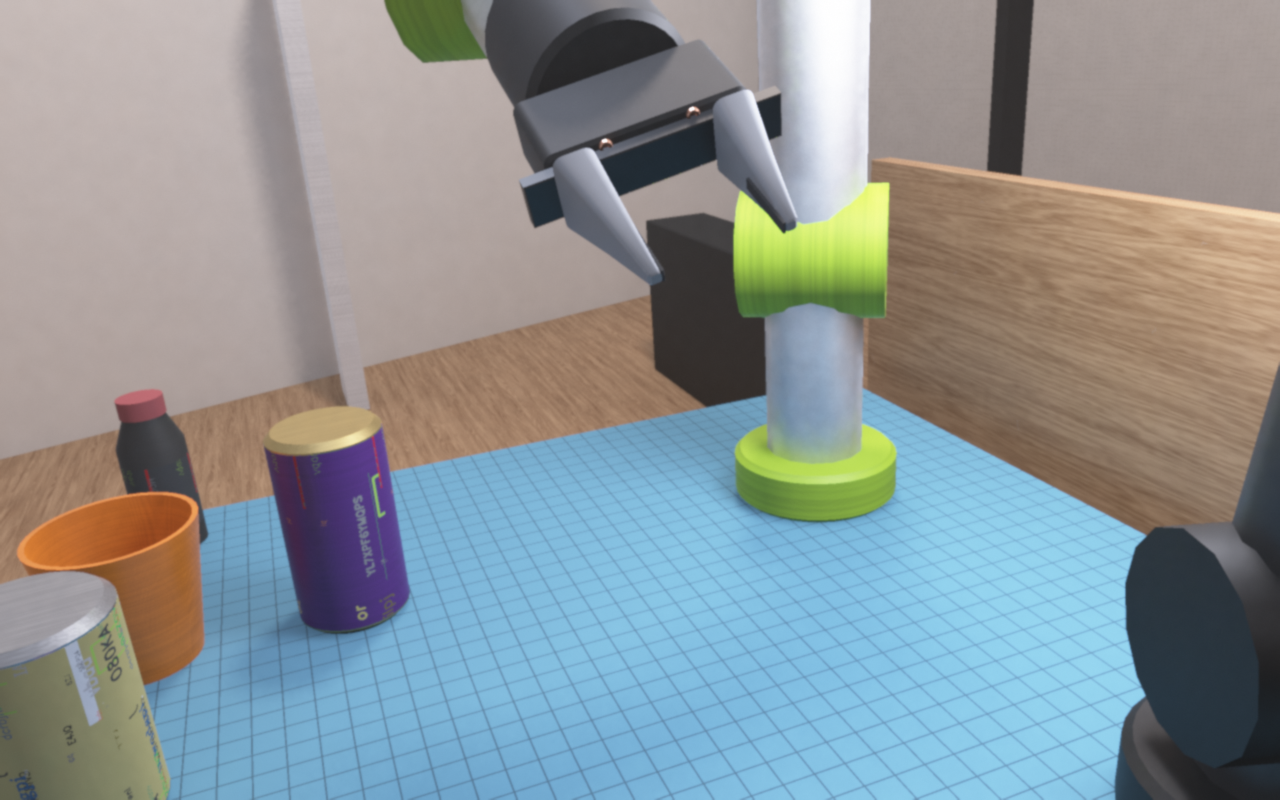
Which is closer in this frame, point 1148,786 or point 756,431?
point 1148,786

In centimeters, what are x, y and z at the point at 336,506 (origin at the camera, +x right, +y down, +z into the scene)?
(-16.9, 5.9, 54.7)

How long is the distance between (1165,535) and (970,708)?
152 millimetres

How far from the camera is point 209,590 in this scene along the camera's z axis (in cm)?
63.7

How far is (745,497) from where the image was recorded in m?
0.698

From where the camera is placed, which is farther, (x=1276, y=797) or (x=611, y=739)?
(x=611, y=739)

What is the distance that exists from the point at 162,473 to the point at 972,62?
3137mm

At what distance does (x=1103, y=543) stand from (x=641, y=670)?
31.2 centimetres

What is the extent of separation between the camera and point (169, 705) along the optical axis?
0.525 m

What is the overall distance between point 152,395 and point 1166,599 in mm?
614

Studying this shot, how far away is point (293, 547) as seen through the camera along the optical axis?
0.561m

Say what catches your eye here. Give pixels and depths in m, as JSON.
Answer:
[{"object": "can", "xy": [338, 518], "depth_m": 0.549}]

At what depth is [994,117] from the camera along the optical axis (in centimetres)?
204.7

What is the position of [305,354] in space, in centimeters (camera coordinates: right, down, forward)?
(-106.9, -14.5, 312.9)

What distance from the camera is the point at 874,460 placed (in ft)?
2.218

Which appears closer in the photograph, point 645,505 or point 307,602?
point 307,602

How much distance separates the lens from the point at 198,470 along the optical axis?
2519mm

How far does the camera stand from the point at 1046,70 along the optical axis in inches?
119.03
